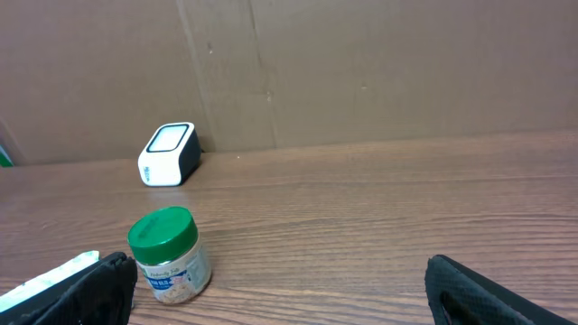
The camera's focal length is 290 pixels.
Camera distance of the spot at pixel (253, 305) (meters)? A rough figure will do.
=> I'd estimate 0.30 m.
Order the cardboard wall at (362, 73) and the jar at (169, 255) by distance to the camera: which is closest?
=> It's the jar.
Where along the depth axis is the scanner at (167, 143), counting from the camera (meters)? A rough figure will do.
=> I'd estimate 0.58 m.
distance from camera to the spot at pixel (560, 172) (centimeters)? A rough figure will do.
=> 42 cm or so.
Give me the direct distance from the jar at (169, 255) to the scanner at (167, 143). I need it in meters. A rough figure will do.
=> It's about 0.34 m.
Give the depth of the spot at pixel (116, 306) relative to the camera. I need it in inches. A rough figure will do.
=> Depth: 3 in.
